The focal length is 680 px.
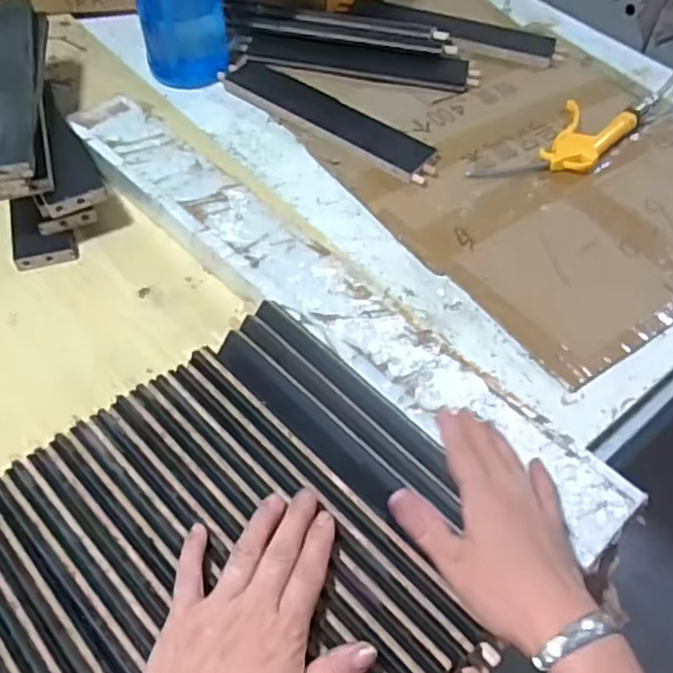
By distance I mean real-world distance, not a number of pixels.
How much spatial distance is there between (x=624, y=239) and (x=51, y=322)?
575mm

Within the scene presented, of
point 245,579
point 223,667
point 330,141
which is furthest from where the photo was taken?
point 330,141

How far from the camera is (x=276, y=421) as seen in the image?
50.0cm

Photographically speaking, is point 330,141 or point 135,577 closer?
point 135,577

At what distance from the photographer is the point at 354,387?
1.757 ft

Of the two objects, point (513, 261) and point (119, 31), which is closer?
point (513, 261)

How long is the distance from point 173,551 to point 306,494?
93 mm

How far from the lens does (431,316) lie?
648 mm

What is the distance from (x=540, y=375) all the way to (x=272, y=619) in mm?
335

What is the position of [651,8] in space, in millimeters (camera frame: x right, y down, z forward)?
(800, -832, 1721)

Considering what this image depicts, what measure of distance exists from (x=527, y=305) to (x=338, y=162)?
0.893ft

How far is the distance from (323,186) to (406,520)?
1.475 feet

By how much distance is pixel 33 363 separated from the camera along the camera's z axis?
0.584 metres

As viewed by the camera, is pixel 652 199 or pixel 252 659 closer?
pixel 252 659

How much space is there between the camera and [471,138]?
80.8cm

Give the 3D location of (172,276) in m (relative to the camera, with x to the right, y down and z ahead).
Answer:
(-0.158, -0.058, 0.655)

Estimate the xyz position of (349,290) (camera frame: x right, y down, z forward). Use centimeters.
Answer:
(1.2, -4.0, 59.5)

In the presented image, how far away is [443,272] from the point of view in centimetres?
68.0

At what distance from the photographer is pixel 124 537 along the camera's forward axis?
1.473 ft

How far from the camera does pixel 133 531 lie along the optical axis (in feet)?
1.480

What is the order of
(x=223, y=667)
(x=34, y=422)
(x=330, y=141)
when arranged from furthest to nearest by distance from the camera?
(x=330, y=141), (x=34, y=422), (x=223, y=667)

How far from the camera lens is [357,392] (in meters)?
0.533

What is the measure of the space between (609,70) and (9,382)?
2.654 feet
